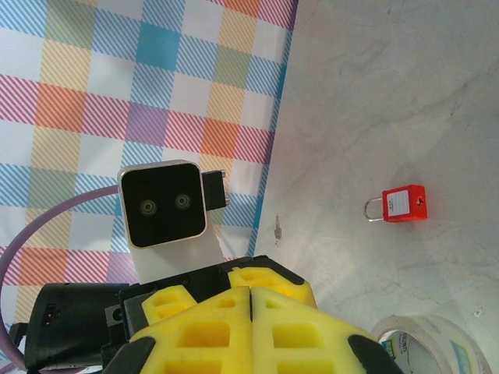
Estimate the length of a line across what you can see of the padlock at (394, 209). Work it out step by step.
Physical span ≈ 3.9 cm
Opposite edges: (393, 189), (396, 222)
Span in the image = √((396 - 393)² + (222 - 189)²) = 33 px
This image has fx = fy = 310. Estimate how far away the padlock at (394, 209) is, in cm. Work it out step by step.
Distance from the camera = focal length × physical span / span in the image = 310 × 3.9 / 33 = 36.6 cm
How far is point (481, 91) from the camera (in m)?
0.31
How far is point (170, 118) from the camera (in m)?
0.72
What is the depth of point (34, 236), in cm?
66.0
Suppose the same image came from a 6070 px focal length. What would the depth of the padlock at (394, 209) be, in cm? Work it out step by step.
Distance from the camera = focal length × physical span / span in the image = 6070 × 3.9 / 33 = 717.4 cm
